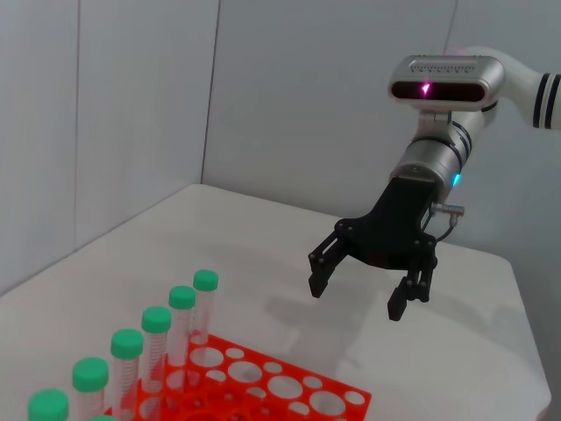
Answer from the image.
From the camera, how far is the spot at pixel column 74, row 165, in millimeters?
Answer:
646 millimeters
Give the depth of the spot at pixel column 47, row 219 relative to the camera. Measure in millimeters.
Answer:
623 millimeters
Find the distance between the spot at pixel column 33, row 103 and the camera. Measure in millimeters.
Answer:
554 millimeters
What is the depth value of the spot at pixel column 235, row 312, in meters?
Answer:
0.616 meters
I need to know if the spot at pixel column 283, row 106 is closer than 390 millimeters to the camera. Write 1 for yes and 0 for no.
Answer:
0
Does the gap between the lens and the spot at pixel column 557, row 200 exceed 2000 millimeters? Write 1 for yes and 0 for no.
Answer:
0
